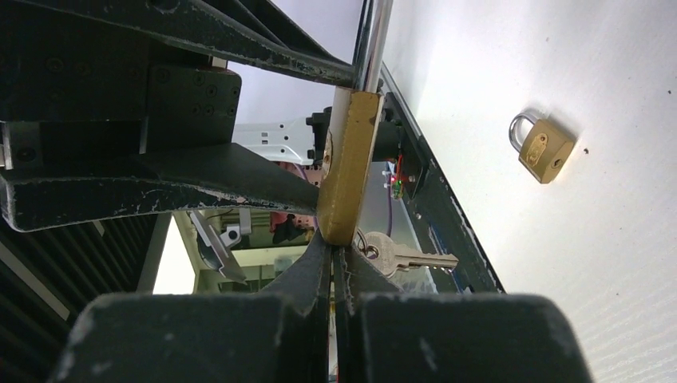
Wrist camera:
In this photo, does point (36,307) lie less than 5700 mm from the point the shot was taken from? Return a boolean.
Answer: true
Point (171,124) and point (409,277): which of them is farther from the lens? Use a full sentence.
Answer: Between point (409,277) and point (171,124), the one that lies farther from the camera is point (409,277).
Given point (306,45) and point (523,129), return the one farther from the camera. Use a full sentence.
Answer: Comparing point (306,45) with point (523,129), the object at greater depth is point (523,129).
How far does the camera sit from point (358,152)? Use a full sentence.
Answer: The distance between the lens and point (358,152) is 105 mm.
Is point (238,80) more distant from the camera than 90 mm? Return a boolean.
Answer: true
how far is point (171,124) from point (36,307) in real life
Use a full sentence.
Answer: The direct distance between point (36,307) and point (171,124) works out to 3448 mm.
